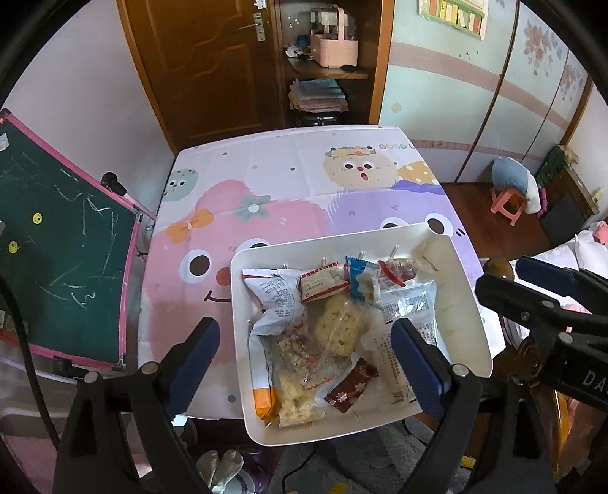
**Question:** What depth does the camera see pixel 363,342 at?
Options: 276 mm | 1221 mm | 581 mm
**Answer:** 276 mm

**Question:** What is the depth value of pixel 376,195?
Options: 446 mm | 65 mm | 235 mm | 124 mm
**Answer:** 446 mm

**Question:** Which of pixel 474,215 and pixel 190,275 is at the front, depth-wise?
Options: pixel 474,215 | pixel 190,275
**Answer:** pixel 190,275

**Question:** Pixel 103,287 is how far from the camera?
Options: 447 mm | 219 mm
**Answer:** 447 mm

